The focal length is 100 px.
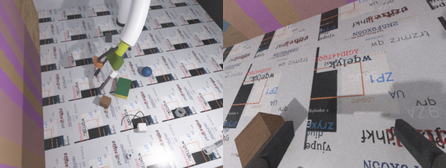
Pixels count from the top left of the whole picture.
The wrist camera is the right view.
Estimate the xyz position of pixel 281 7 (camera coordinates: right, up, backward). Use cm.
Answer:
(-19.0, 27.6, -35.4)

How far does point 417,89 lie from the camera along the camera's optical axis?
4.45 inches

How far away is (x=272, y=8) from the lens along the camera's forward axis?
35.8 centimetres

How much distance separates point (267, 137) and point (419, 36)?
0.24m

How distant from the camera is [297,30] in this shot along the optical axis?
25.4cm

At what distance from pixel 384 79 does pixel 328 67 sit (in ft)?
0.30

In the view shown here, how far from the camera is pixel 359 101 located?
5.03 inches

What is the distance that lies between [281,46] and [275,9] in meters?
0.23

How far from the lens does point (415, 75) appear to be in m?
0.12

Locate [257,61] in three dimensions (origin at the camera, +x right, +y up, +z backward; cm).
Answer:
(-20.1, 5.8, -25.3)

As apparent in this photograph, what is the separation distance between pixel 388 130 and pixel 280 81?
19.8cm

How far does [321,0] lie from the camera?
0.33 meters

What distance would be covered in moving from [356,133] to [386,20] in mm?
191

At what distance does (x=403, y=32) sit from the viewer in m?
0.15

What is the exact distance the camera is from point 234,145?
162mm

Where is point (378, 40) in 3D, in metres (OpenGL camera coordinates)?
(0.073, 0.072, -0.160)

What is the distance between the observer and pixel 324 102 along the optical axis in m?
0.14
